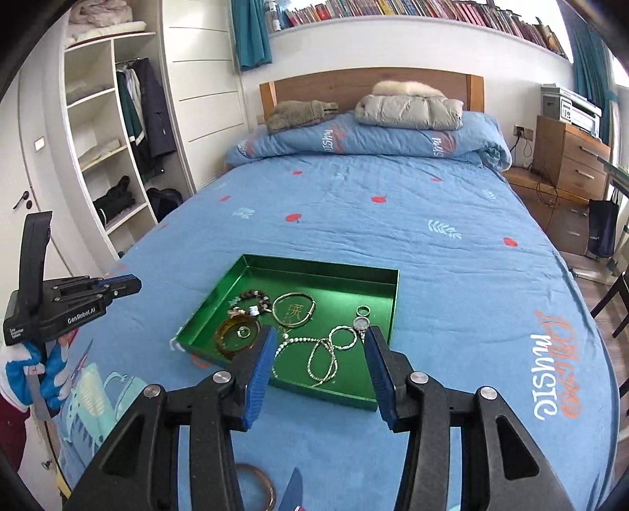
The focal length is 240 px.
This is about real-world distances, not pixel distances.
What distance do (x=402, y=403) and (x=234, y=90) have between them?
2.14 metres

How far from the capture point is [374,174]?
85.4 centimetres

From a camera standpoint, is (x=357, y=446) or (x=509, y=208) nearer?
(x=357, y=446)

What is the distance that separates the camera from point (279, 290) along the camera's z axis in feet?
1.38

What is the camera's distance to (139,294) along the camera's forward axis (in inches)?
18.44

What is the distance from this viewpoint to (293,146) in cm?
119.0

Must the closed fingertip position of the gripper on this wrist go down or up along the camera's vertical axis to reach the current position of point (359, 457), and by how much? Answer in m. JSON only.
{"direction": "down", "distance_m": 0.168}

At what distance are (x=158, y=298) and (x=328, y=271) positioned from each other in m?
0.38

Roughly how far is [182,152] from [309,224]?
48.07 inches

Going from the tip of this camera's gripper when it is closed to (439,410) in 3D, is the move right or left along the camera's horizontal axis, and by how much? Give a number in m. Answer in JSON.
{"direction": "right", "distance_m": 0.035}

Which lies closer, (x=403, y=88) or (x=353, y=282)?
(x=353, y=282)

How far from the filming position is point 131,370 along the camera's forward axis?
0.31m

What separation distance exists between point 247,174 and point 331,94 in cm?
87.5

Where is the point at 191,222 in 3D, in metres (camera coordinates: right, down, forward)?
(-0.446, -0.159, 0.742)

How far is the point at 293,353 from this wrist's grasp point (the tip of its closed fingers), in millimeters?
209

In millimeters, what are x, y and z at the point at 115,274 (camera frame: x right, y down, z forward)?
(-660, 20, 573)

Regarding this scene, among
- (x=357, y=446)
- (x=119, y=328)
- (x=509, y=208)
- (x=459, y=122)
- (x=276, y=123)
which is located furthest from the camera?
(x=276, y=123)

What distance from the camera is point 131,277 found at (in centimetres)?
21.5

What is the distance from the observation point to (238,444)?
0.22 m

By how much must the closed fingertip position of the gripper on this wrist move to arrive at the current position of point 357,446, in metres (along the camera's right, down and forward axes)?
(0.039, 0.159, 0.082)

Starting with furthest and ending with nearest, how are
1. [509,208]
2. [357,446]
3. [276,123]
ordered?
[276,123] → [509,208] → [357,446]

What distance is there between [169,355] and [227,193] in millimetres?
746

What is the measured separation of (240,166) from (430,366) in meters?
1.41

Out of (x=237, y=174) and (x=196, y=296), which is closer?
(x=196, y=296)

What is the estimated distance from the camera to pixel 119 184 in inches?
39.03

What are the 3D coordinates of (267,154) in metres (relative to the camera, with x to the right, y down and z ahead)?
(-0.302, -0.644, 1.245)

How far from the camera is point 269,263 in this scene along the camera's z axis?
0.46 m
